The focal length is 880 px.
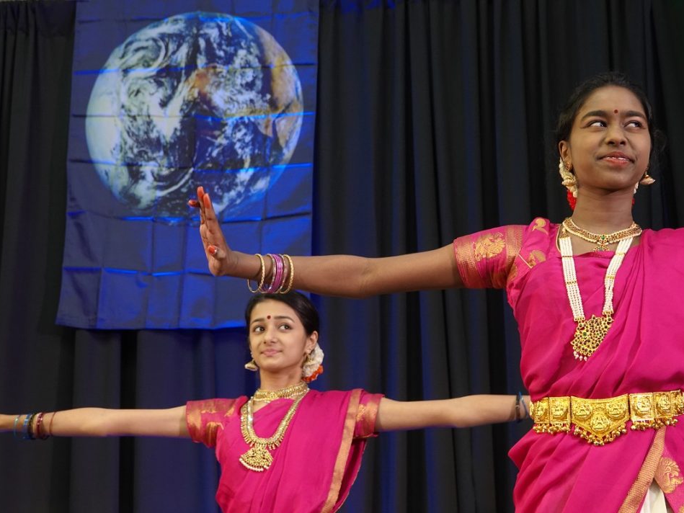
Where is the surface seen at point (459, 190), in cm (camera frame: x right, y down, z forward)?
(52, -29, 390)

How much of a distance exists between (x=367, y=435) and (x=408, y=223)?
4.61 ft

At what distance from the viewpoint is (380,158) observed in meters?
4.02

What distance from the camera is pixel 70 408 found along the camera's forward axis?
416 cm

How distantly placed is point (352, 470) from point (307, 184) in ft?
5.10

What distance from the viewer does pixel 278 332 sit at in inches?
115

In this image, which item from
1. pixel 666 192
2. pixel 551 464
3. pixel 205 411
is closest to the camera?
pixel 551 464

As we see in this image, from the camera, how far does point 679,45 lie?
381cm

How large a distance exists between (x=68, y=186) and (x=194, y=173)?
601mm

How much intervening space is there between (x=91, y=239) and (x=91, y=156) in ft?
1.32

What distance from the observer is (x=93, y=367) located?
4.02 metres

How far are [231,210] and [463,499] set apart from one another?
161 cm

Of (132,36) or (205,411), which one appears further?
(132,36)

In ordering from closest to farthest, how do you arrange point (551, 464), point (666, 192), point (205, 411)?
point (551, 464)
point (205, 411)
point (666, 192)

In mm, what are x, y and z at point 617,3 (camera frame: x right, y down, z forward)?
(1204, -1108, 3854)

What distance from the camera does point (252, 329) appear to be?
298 centimetres

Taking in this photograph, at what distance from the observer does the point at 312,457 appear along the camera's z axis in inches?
105

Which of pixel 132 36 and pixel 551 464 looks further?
pixel 132 36

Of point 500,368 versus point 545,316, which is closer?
point 545,316

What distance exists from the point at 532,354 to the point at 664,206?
2.47 metres

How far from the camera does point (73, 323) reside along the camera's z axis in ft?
13.1

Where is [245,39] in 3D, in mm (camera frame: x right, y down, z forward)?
(-451, -1011, 4098)

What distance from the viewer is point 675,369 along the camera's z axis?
4.62ft
